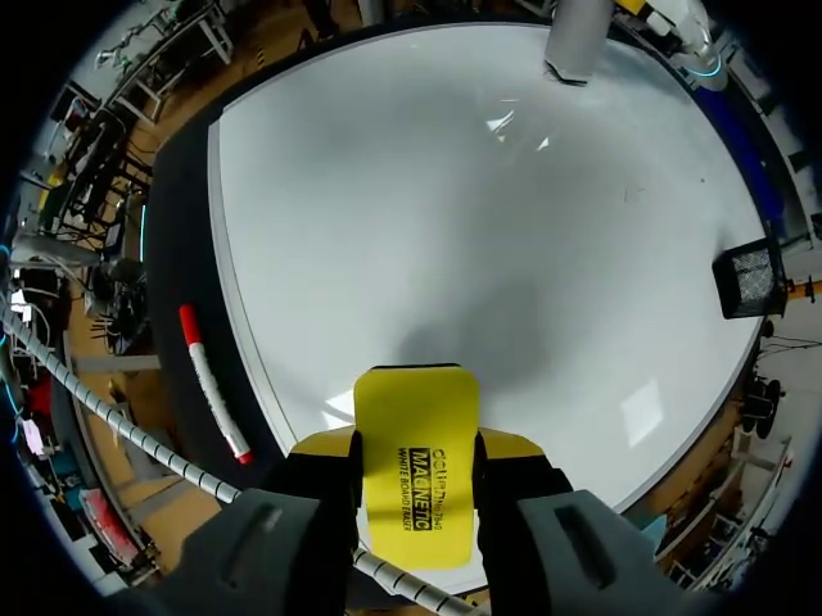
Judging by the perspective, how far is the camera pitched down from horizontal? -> About 83°
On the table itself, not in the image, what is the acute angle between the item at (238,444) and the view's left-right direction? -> About 60°
